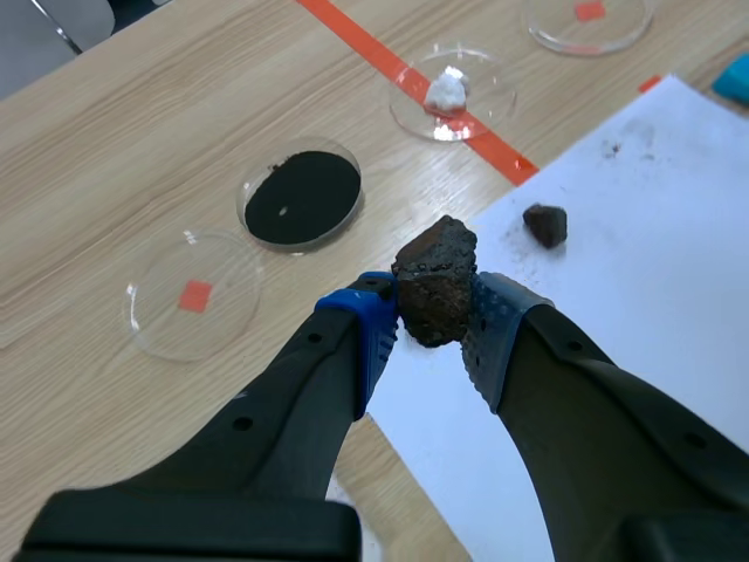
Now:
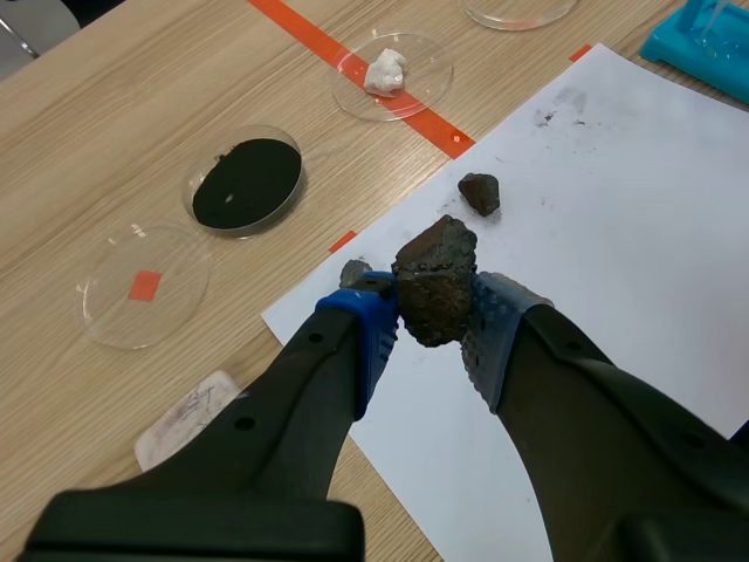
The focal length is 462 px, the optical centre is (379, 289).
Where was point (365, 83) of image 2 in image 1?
[426, 101]
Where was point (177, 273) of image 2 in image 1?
[228, 285]
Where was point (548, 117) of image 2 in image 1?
[615, 149]
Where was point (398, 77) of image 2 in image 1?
[461, 97]
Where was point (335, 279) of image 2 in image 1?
hidden
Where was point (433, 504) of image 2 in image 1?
[494, 546]
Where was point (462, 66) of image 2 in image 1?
[526, 89]
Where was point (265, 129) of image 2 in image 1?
[320, 141]
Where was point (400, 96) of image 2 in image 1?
[462, 116]
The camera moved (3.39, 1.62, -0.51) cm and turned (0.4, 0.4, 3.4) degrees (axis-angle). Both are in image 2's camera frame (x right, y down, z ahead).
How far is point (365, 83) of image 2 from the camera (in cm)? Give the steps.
Same point in image 1: (426, 101)
Lens distortion: small
Corrected for the turn = (426, 101) rotated by (-0.4, -0.4, -3.4) degrees = (412, 103)
Disparity in x = 412 − 365 = 47 px
Pixels from centre = 412 − 379 = 33 px
Depth = (focal length × move right − pixels from centre × move ahead) / disparity = (462 × 3.39 − 33 × (-0.51)) / 47 = (1566.18 − (-16.83)) / 47 = 1583.01 / 47 = 33.7 cm
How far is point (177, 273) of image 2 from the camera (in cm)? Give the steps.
Same point in image 1: (228, 285)
Lens distortion: small
Corrected for the turn = (228, 285) rotated by (-0.4, -0.4, -3.4) degrees = (225, 297)
Disparity in x = 225 − 177 = 48 px
Pixels from centre = 225 − 379 = -154 px
Depth = (focal length × move right − pixels from centre × move ahead) / disparity = (462 × 3.39 − (-154) × (-0.51)) / 48 = (1566.18 − 78.54) / 48 = 1487.64 / 48 = 31.0 cm
